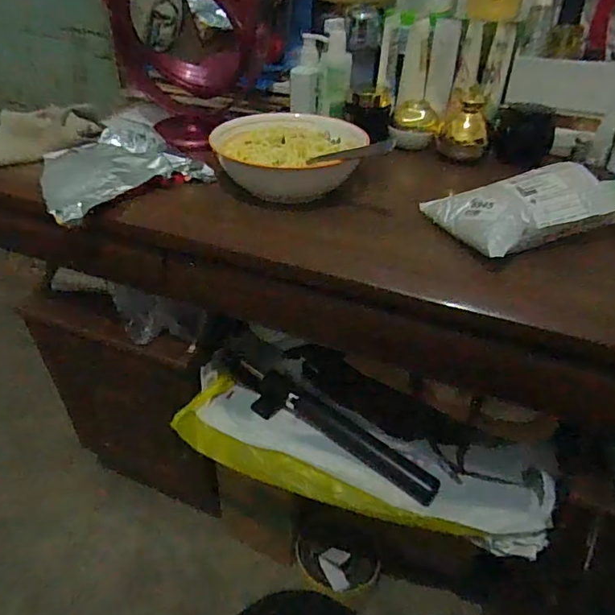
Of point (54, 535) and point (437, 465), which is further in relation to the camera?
point (54, 535)

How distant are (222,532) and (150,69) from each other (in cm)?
77.9

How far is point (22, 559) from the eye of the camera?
0.923 metres

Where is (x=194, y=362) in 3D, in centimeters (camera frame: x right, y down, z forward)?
(-15.9, 7.7, 71.7)

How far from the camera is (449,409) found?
0.665 m

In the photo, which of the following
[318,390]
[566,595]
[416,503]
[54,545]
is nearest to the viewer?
[416,503]

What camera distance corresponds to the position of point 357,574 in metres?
0.860

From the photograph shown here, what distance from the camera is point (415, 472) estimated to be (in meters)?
0.649

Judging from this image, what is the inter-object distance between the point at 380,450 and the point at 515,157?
1.396 feet

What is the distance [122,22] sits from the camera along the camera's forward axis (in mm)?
684

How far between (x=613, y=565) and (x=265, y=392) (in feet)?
1.825

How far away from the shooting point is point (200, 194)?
0.599m

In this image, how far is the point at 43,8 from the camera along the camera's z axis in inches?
41.67

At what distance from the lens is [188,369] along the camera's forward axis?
28.36 inches

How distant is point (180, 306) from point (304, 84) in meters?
0.356

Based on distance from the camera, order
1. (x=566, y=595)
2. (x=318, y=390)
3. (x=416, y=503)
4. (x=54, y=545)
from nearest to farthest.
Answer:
(x=416, y=503) < (x=318, y=390) < (x=566, y=595) < (x=54, y=545)

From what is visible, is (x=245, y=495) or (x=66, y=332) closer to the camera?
(x=66, y=332)

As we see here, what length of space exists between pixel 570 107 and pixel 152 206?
55.3 cm

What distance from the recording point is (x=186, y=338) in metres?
0.698

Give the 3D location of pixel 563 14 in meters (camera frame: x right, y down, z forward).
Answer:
(0.350, -0.402, 0.713)

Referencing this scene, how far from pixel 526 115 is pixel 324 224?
314 mm

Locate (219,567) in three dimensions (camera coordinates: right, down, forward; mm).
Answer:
(-157, 457, 912)

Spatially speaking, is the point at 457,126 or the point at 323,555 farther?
the point at 323,555
